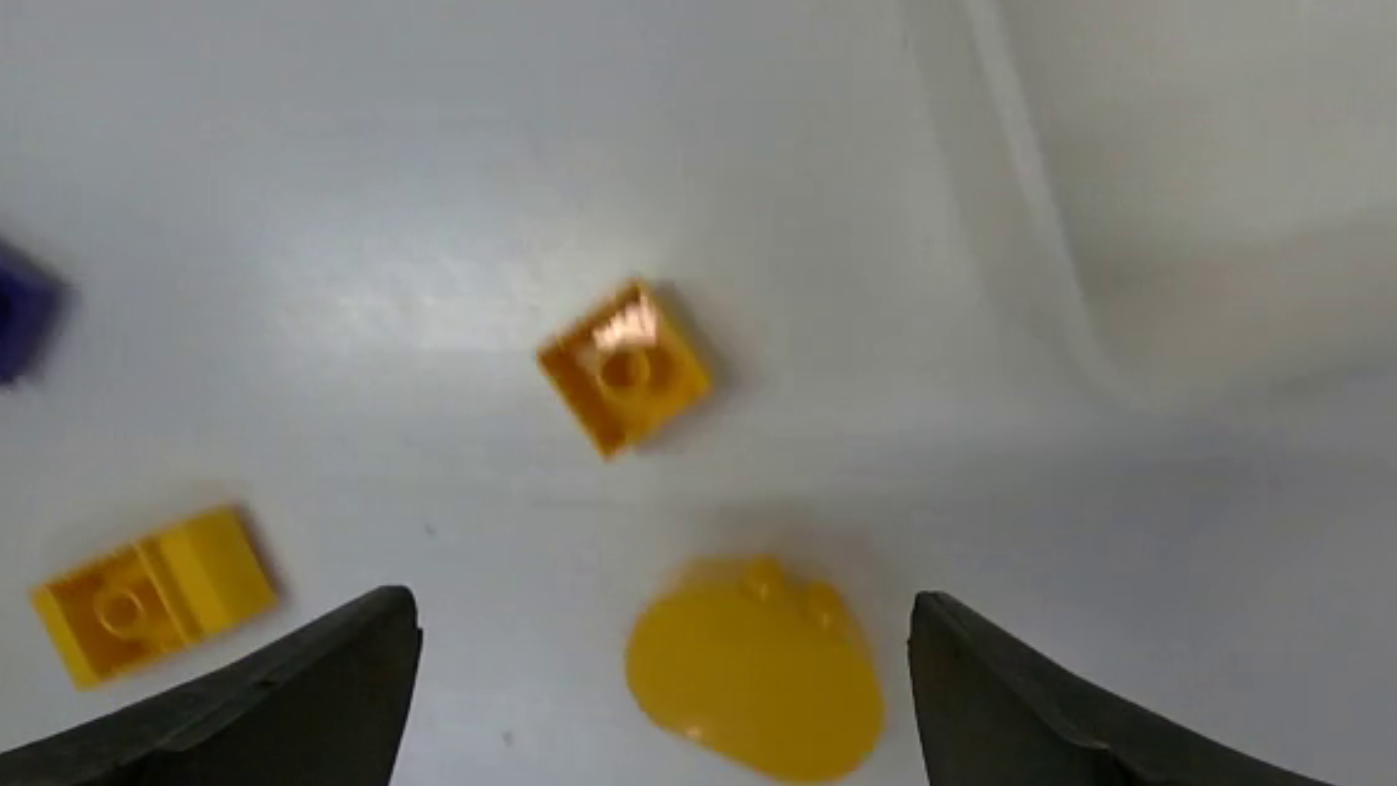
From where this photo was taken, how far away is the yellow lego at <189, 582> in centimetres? It's 25.2 cm away.
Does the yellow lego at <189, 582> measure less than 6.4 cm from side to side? Yes.
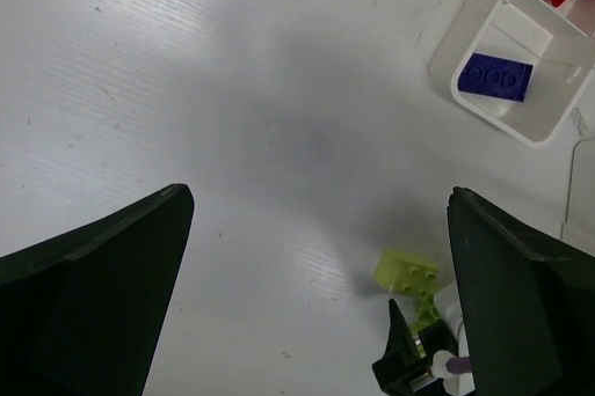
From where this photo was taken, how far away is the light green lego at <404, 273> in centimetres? It's 38.7 cm away.
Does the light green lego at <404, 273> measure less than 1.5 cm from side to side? No.
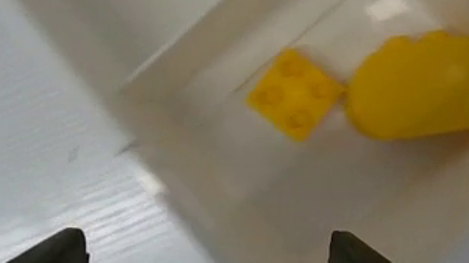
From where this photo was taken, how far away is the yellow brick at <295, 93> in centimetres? It's 25.7 cm away.
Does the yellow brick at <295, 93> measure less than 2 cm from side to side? No.
